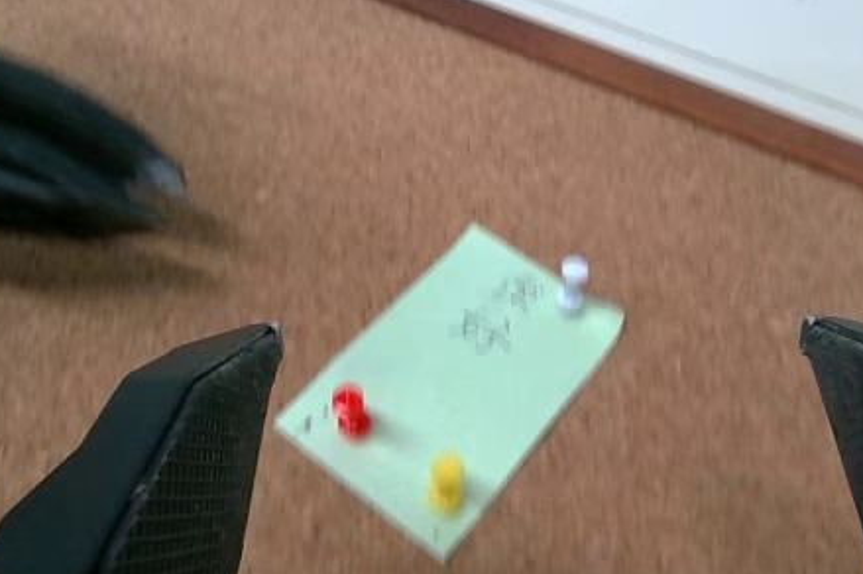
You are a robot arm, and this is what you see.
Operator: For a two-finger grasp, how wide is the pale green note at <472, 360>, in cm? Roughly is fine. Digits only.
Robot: 5
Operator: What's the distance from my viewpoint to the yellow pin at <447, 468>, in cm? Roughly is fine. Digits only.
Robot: 16
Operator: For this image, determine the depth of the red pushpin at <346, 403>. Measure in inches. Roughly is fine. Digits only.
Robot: 7
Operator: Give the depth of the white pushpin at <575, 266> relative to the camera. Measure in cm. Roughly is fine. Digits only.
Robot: 19
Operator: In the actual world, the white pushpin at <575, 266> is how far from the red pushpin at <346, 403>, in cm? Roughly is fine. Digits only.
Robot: 6
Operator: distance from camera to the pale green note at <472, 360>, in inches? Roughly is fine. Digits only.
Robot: 7
